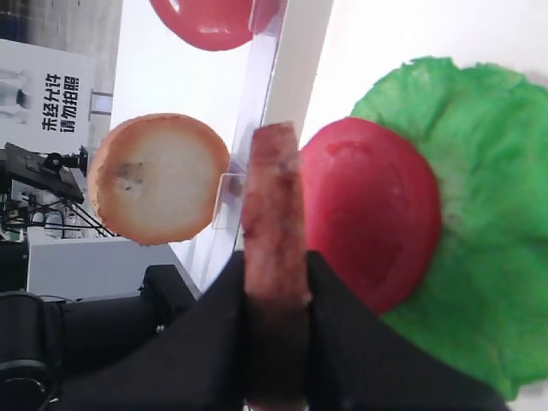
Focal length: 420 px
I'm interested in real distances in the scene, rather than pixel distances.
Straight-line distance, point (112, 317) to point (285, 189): 37 centimetres.
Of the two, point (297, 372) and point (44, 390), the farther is point (44, 390).
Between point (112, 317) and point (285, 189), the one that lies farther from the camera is point (112, 317).
